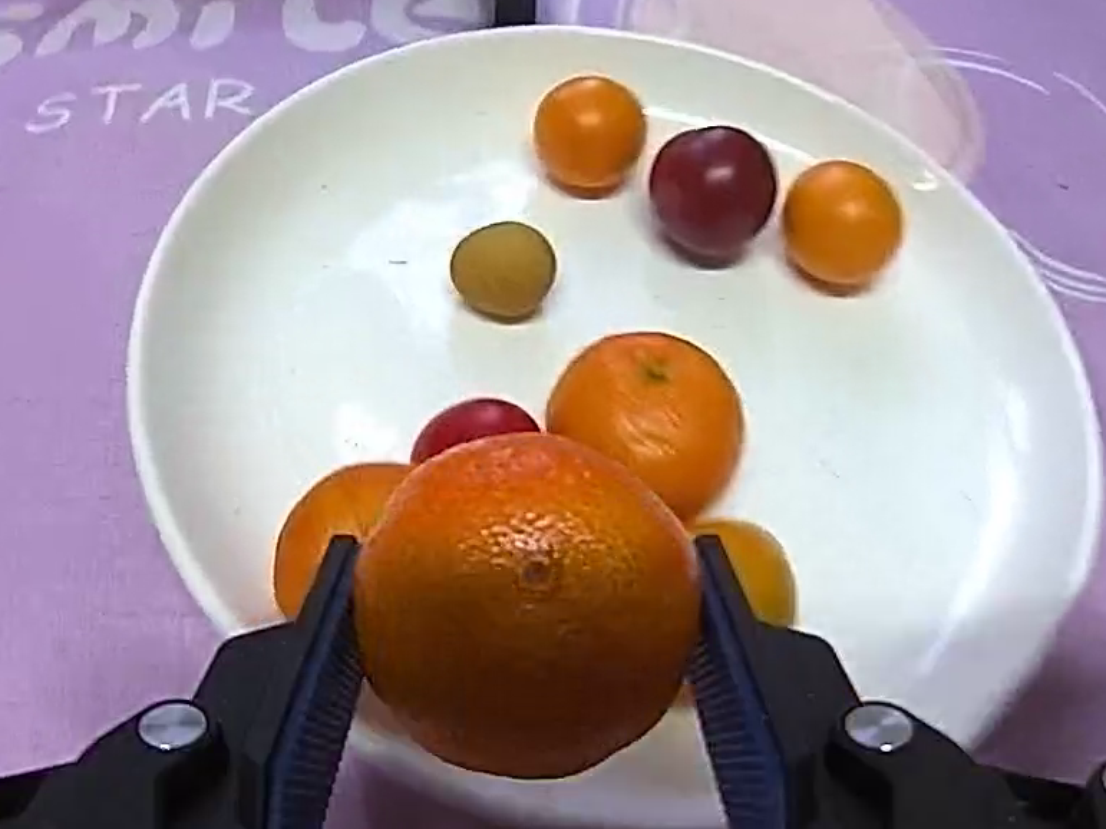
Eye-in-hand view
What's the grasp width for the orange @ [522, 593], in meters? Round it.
approx. 0.04 meters
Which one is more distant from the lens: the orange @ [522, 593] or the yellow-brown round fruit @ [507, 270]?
the yellow-brown round fruit
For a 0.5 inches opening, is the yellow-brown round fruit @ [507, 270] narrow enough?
no
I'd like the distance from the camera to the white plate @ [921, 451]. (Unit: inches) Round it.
approx. 9 inches
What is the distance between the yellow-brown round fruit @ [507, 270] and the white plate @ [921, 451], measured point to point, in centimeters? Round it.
approx. 13 centimeters
